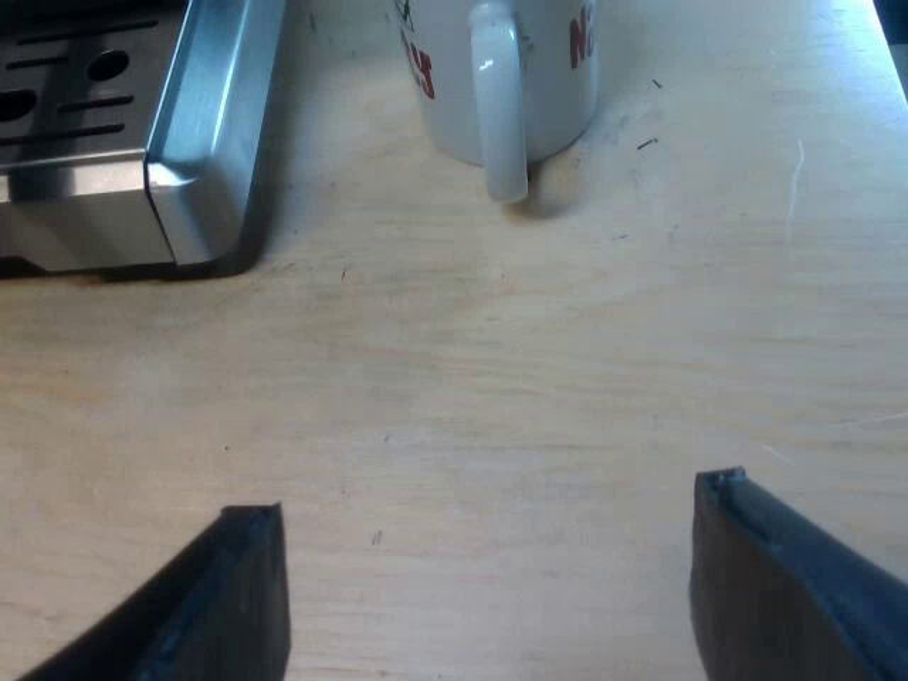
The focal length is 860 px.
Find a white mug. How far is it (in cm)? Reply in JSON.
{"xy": [497, 71], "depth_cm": 30.2}
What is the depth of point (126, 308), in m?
0.369
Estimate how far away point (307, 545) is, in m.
0.300
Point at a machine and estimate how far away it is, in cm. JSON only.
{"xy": [199, 128], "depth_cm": 34.2}
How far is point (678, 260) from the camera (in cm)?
34.1
